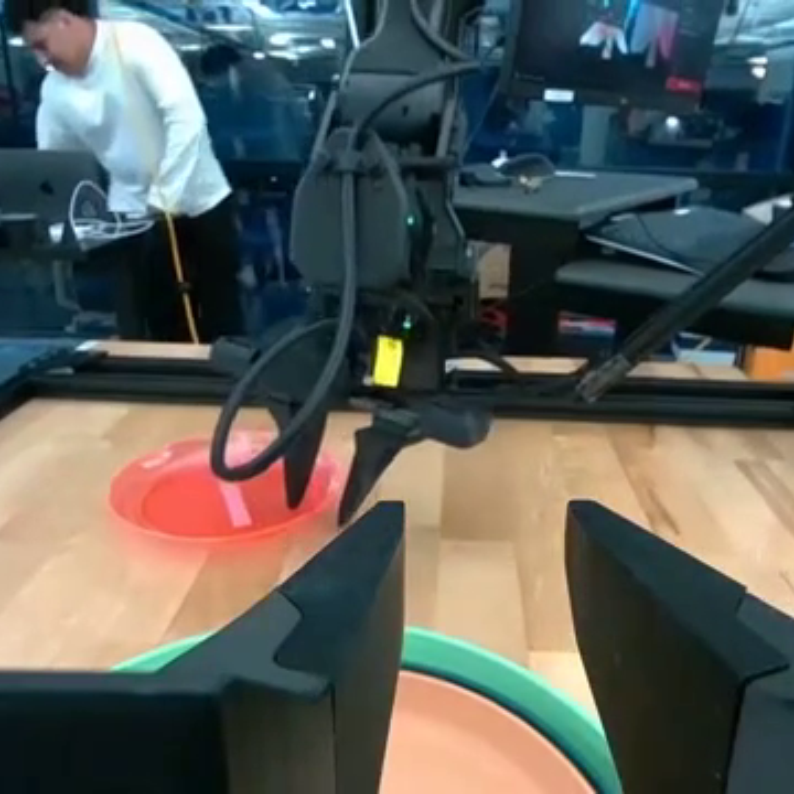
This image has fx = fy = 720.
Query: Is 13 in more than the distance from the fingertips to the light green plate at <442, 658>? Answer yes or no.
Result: yes
